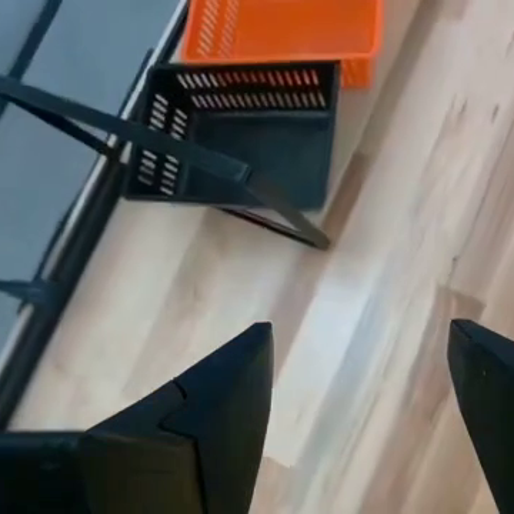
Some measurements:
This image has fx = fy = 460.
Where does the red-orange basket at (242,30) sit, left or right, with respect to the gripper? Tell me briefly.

From what I can see, left.

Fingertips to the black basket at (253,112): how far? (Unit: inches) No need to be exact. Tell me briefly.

13in from the fingertips.

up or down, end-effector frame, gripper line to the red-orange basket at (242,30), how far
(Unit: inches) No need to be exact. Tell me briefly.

That's 4in up, gripper frame.

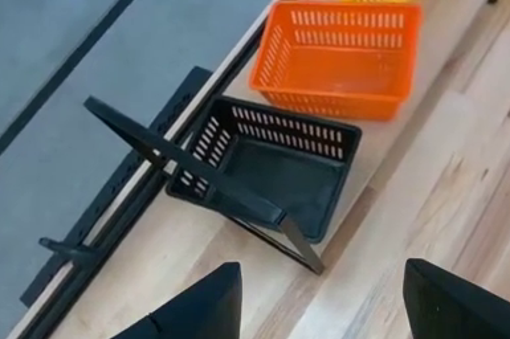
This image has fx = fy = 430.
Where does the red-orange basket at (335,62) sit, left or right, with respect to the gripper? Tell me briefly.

From what I can see, right.

